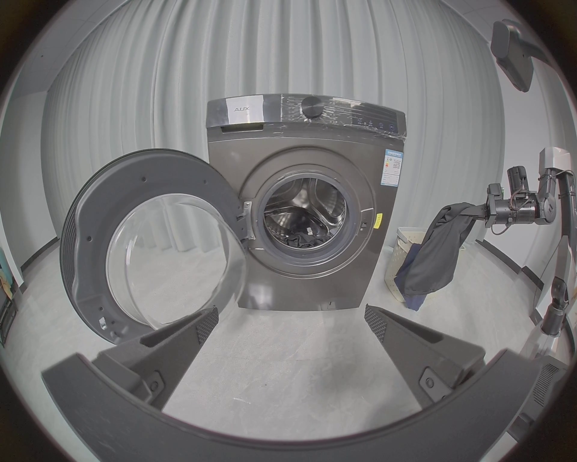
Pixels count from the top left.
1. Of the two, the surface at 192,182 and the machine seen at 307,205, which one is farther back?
machine seen at 307,205
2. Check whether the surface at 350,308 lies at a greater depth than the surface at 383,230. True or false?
True.
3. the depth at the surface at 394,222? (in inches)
43.6
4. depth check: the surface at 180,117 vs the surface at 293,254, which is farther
surface at 180,117
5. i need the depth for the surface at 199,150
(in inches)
33.0
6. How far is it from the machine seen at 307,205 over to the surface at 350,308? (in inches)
21.7
